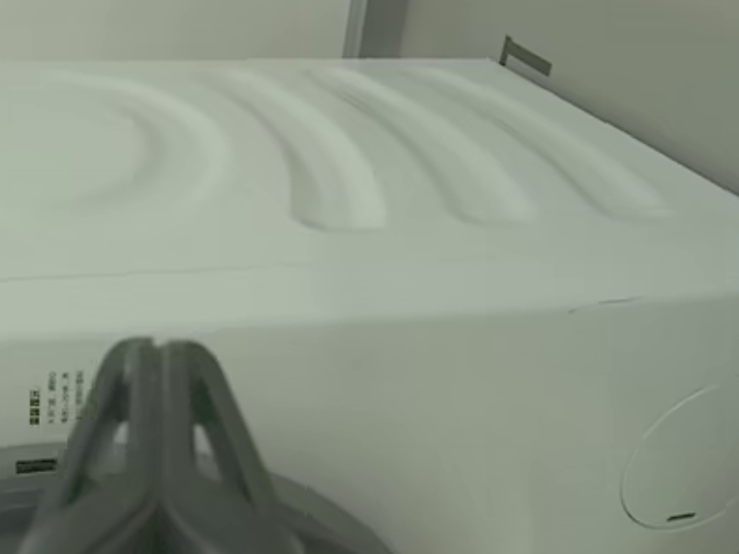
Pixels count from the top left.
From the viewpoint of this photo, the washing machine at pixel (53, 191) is 498 millimetres away.
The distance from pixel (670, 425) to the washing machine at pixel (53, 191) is 361 millimetres.
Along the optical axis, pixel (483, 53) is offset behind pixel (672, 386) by 420 millimetres.
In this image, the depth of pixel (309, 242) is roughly 463 millimetres.
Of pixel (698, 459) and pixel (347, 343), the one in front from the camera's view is pixel (347, 343).
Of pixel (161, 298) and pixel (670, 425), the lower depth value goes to pixel (161, 298).
